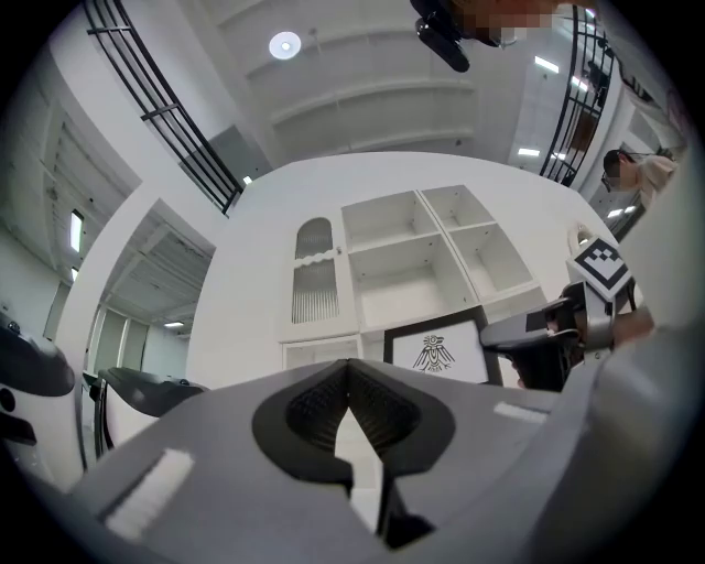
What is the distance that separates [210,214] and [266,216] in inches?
27.77

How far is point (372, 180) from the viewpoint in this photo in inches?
53.20

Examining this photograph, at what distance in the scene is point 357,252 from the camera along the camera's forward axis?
2.194 feet

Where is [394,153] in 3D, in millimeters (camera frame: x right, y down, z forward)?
(501, -1425, 1579)

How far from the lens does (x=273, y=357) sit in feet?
2.546

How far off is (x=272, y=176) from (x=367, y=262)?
7.300ft

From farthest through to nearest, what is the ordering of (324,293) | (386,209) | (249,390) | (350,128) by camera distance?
1. (350,128)
2. (386,209)
3. (324,293)
4. (249,390)

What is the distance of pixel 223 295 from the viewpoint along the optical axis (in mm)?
1089

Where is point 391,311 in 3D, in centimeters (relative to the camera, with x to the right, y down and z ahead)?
(19.3, 14.8, 76.0)

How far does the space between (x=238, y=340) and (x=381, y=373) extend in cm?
110.0

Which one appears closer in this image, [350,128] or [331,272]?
[331,272]

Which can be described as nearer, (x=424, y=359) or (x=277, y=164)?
(x=424, y=359)

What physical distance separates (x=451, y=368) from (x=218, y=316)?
1.367 m

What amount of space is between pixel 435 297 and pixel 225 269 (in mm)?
1579

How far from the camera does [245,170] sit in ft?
9.376

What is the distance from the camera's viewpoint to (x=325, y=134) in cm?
308.6

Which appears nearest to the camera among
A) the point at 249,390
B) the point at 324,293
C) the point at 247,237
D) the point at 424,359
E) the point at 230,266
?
the point at 249,390

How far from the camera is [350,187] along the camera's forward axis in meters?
1.353

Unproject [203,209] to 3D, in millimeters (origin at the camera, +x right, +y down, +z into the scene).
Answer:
(-1543, -735, 1327)

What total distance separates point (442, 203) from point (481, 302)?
2.101ft

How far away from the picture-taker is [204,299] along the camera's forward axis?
44.99 inches

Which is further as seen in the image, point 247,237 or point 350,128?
point 350,128

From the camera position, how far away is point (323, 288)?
0.606 meters
